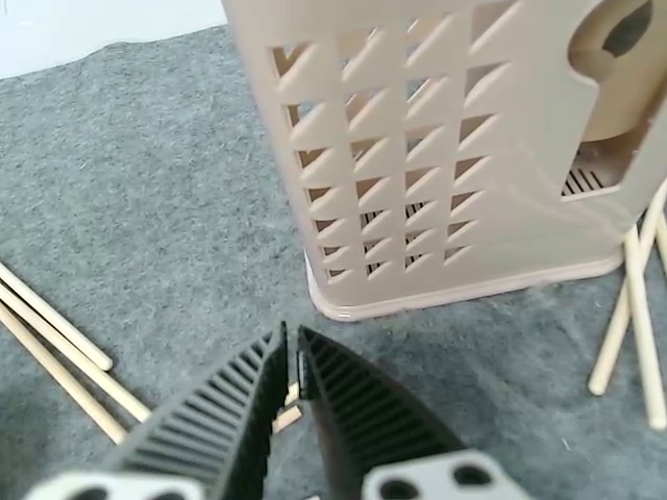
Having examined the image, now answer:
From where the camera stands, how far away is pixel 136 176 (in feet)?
0.889

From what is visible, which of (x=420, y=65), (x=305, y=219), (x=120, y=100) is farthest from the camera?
(x=120, y=100)

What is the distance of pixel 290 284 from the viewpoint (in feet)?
0.705

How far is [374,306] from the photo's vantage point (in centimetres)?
19.8

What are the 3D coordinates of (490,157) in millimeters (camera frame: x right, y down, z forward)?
(47, -28, 139)

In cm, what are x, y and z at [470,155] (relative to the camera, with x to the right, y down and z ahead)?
(4.0, -2.9, 13.8)

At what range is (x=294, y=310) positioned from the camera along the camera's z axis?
8.15 inches

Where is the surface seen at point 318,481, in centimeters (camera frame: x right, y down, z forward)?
(-0.5, 8.1, 16.7)

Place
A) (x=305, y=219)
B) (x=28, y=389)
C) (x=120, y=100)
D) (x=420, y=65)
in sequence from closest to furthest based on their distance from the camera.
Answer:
(x=420, y=65) → (x=305, y=219) → (x=28, y=389) → (x=120, y=100)

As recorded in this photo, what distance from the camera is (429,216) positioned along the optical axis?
15.7cm

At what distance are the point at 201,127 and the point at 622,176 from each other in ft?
0.731

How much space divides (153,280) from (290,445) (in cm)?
10.7

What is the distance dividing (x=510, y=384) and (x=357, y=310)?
0.064 metres

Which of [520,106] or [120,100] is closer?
[520,106]

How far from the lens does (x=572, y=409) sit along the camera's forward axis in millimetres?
166

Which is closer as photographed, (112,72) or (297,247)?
(297,247)

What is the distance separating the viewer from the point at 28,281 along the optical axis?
0.243 metres

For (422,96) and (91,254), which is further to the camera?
(91,254)

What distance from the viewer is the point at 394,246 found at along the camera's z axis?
16.8 centimetres

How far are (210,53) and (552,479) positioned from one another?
1.031ft

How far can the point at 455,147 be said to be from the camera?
13.5 cm

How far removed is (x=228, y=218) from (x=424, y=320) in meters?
0.114

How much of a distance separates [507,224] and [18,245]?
9.86 inches
